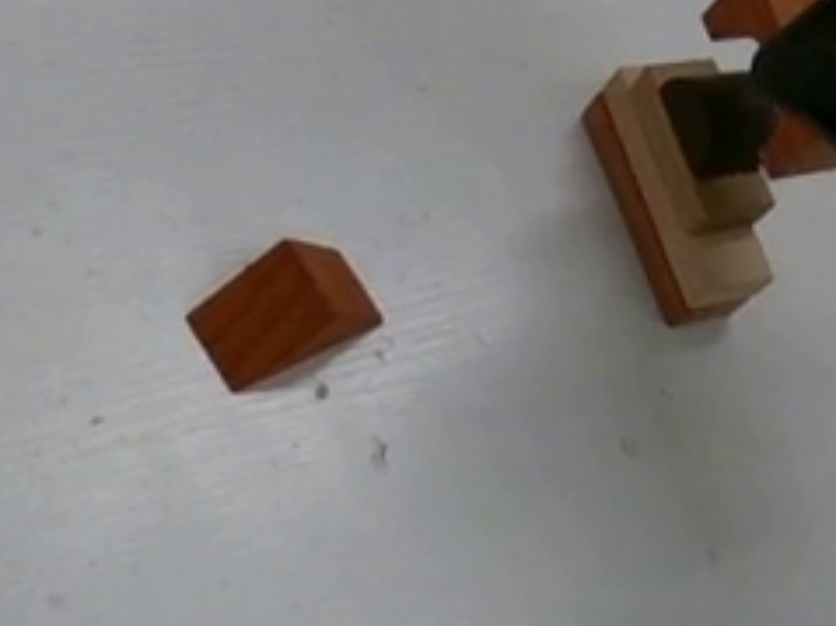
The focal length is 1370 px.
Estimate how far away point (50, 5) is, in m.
0.439
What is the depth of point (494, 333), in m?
0.461
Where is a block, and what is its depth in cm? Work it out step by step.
Pixel: (299, 299)
Endpoints: (210, 360), (352, 269)
Size in pixels = √((352 - 210)² + (360 - 269)²) = 169 px
True size ≈ 5.3 cm
Distance from the camera = focal length × true size / size in pixels = 1370 × 5.3 / 169 = 43.0 cm
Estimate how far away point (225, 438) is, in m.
0.414
